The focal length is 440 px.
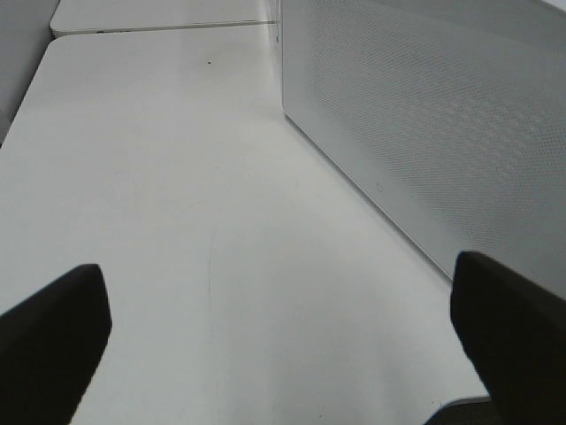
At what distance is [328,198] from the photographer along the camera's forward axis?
0.464m

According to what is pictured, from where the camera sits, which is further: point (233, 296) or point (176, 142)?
point (176, 142)

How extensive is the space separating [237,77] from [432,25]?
0.357 metres

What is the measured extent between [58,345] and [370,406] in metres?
0.290

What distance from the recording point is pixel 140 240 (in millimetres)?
433

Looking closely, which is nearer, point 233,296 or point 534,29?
point 534,29

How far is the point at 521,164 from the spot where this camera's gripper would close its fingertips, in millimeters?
224

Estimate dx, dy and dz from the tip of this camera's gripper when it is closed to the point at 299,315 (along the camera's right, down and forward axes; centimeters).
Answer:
(1.6, 7.4, 25.8)

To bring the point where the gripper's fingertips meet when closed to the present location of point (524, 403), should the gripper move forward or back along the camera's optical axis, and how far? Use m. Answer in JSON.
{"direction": "back", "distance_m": 0.029}

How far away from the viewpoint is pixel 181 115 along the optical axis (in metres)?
0.559

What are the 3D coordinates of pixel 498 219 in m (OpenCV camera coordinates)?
(0.154, 0.018, 0.313)

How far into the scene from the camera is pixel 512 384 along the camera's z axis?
97 millimetres

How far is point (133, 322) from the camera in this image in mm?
377

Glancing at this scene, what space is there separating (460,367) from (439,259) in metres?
0.091

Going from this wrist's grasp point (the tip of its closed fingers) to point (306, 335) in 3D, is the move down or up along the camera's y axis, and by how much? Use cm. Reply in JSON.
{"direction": "down", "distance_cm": 8.7}

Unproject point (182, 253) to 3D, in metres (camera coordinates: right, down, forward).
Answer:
(-0.095, 0.058, 0.422)

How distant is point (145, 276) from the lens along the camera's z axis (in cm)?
40.6

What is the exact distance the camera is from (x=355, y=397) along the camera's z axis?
1.098 ft

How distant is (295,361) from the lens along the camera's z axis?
353mm

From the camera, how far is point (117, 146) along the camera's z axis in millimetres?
523

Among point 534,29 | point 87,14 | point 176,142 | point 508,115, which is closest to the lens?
point 534,29

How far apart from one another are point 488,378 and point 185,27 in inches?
27.67

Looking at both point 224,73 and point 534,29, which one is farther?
point 224,73

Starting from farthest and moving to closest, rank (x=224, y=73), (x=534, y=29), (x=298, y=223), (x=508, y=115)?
(x=224, y=73) > (x=298, y=223) > (x=508, y=115) > (x=534, y=29)

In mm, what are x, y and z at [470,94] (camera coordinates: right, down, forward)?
(125, -65, 290)

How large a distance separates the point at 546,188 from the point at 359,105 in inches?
7.08

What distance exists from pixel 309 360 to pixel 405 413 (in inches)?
3.12
